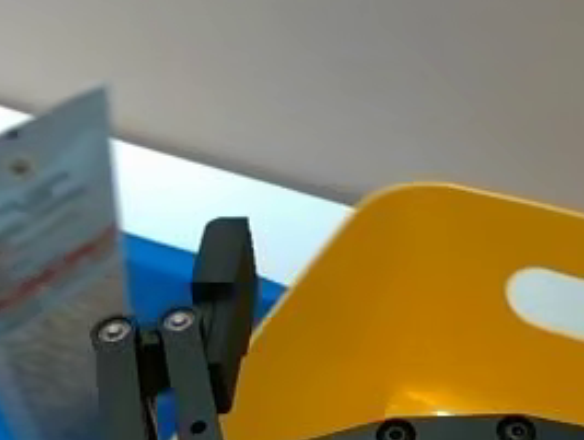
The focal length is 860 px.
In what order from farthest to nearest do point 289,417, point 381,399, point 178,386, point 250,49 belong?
point 250,49, point 381,399, point 289,417, point 178,386

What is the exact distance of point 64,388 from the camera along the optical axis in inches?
12.38

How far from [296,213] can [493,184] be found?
12.1cm

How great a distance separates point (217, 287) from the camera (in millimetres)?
164

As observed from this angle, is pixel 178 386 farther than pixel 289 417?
No

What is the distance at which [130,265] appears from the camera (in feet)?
1.301

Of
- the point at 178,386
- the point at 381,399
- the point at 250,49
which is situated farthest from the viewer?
the point at 250,49

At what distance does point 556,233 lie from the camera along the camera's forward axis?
29.2 centimetres

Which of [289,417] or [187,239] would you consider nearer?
[289,417]

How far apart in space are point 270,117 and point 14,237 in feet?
0.862

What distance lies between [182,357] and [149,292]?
0.800 ft

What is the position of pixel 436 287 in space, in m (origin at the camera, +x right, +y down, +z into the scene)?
(0.056, 0.026, 0.330)

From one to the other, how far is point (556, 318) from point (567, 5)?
0.529 feet

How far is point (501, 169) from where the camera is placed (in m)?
0.473

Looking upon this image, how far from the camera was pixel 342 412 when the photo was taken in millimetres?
347

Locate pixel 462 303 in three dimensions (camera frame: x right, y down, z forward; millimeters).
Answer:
(66, 32, 328)

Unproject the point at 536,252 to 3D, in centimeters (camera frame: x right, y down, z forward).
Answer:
(8.7, 1.2, 29.9)

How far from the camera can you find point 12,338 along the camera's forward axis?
0.960 feet

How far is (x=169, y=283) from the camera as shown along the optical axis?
15.23 inches

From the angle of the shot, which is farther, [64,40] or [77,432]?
[64,40]

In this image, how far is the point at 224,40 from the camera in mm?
500

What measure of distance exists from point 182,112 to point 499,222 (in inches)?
11.87

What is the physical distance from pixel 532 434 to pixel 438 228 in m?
0.198
